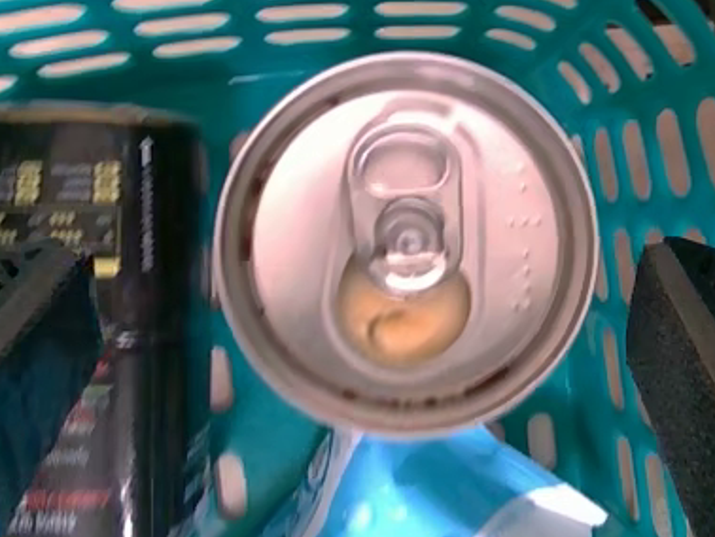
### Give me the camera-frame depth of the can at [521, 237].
10.7 cm from the camera.

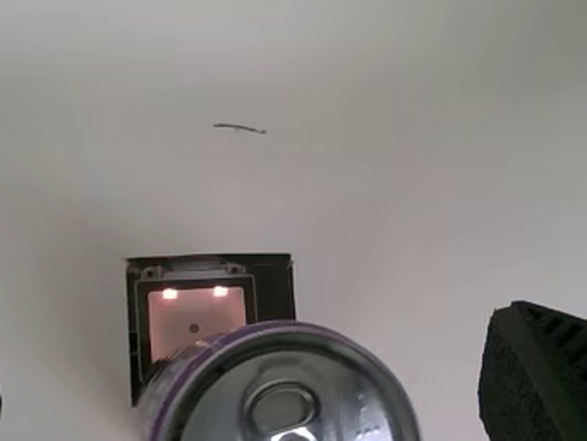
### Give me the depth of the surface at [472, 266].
31.7 cm from the camera.

